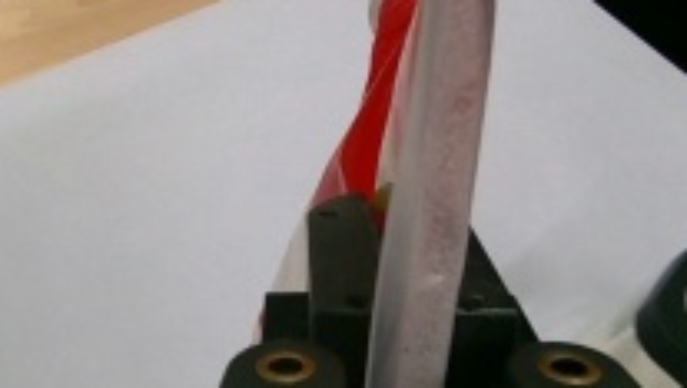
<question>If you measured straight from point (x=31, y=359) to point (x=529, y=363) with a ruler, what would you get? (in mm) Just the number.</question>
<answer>255</answer>
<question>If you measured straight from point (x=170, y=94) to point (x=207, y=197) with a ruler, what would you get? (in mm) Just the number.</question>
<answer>68</answer>
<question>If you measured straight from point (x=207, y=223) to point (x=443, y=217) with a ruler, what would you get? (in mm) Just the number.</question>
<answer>279</answer>
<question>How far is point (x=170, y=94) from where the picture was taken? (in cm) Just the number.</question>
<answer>38.7</answer>
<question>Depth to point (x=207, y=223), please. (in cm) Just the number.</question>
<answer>34.6</answer>
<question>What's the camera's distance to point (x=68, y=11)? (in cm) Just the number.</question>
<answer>42.1</answer>
